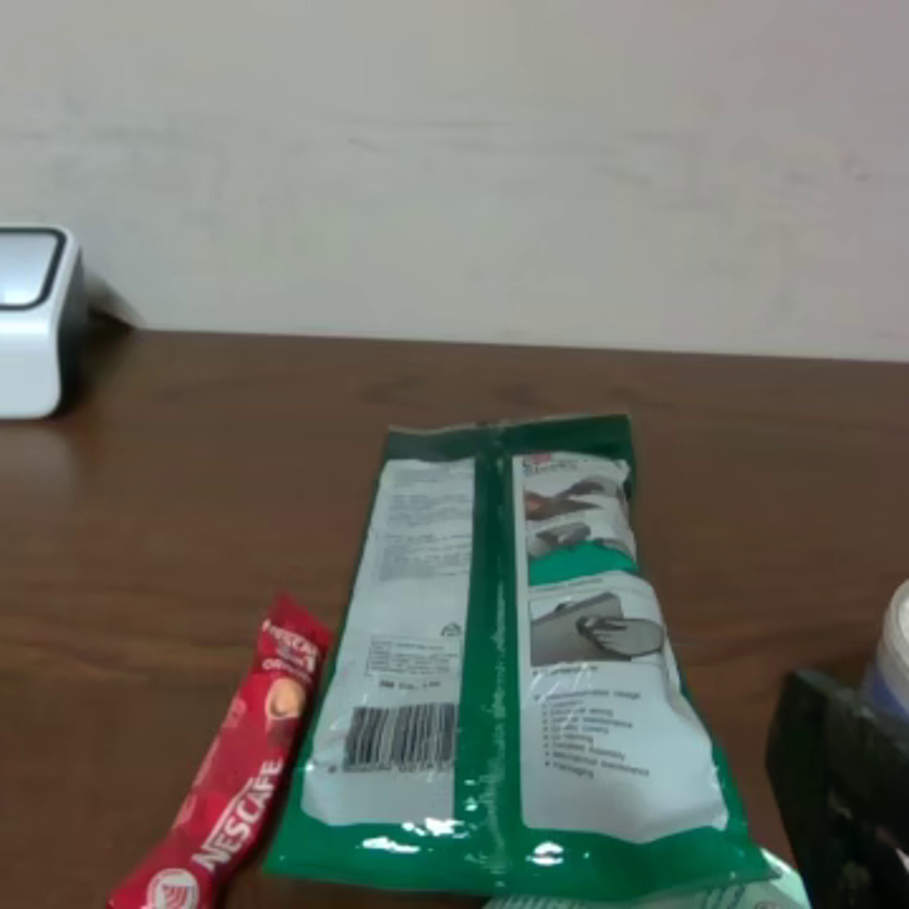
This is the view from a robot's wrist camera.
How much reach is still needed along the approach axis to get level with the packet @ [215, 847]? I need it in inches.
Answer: ~4.1 in
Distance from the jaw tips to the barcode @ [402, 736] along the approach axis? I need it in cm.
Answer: ~13.5 cm
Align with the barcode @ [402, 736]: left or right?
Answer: Right
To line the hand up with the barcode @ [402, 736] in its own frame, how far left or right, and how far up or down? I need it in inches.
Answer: Right by 0.8 in and down by 5.0 in
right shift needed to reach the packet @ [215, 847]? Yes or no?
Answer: No
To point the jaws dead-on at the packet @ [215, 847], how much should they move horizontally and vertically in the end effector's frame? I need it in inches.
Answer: Left by 1.5 in and down by 5.6 in
